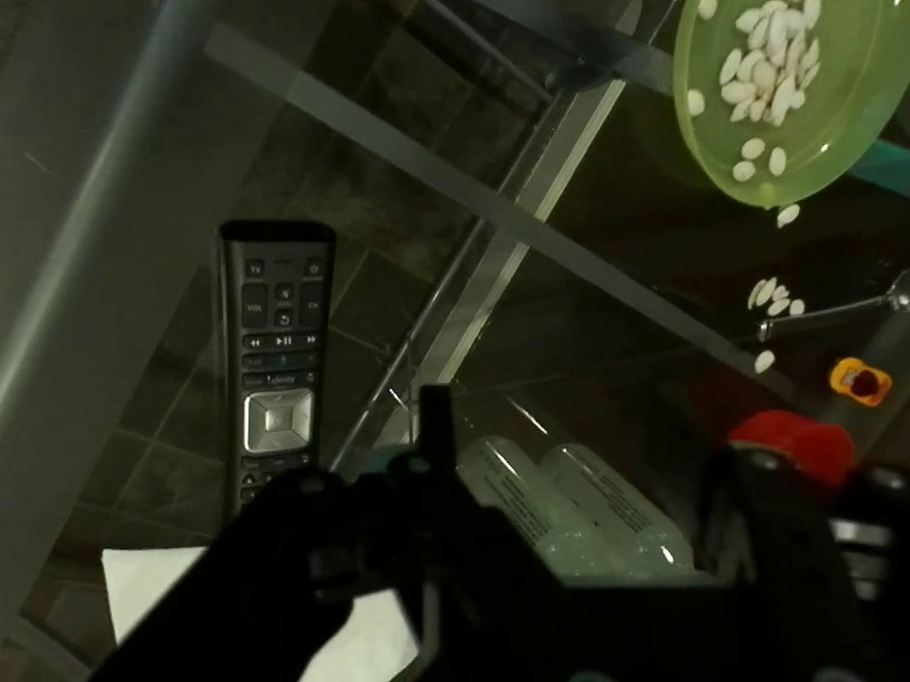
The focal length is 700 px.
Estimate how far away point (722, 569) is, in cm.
11.4
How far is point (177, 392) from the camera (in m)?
0.35
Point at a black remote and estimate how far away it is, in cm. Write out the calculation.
Location: (276, 254)
Edges: (227, 367), (322, 367)
Apparent size = 322 − 227 = 95 px
True size ≈ 4.4 cm
Depth = focal length × true size ÷ apparent size = 700 × 4.4 ÷ 95 = 32.4 cm
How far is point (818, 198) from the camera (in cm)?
47.2
